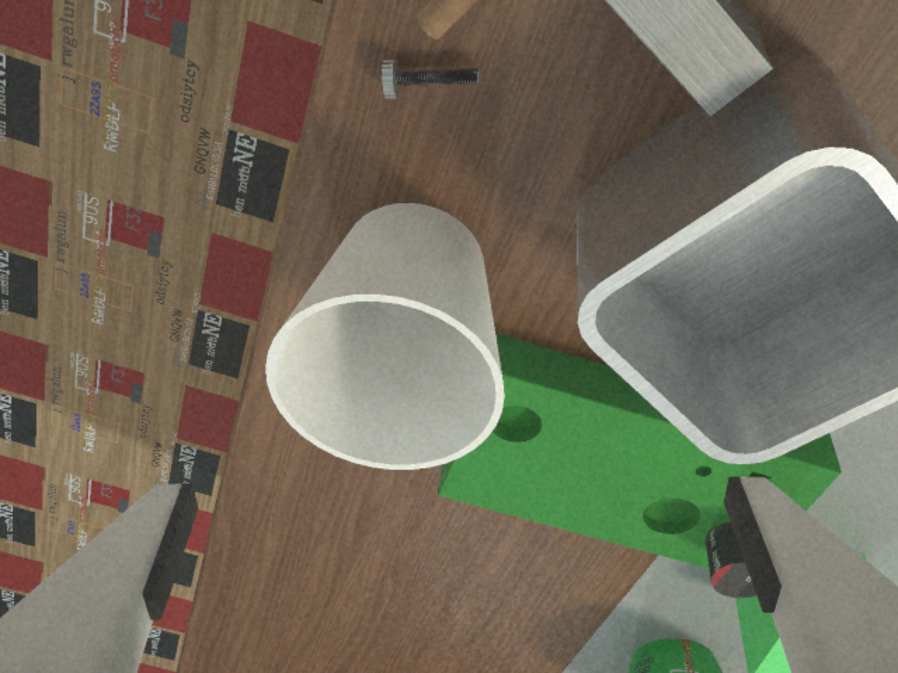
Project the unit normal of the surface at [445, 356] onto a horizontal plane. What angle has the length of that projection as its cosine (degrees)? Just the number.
10
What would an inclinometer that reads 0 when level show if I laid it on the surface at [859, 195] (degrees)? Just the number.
0
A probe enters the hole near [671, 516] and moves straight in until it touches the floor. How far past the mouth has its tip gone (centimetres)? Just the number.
0.7
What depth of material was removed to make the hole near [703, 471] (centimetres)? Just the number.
0.4
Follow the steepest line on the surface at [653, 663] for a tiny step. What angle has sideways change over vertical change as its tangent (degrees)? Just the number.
15
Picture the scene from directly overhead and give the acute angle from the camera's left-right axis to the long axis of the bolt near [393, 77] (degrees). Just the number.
5
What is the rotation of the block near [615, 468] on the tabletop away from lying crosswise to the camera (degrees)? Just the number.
16
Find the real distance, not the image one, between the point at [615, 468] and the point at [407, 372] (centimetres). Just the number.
11.4
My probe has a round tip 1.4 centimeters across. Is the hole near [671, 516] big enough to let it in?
yes
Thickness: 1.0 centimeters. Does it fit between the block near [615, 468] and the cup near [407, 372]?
yes
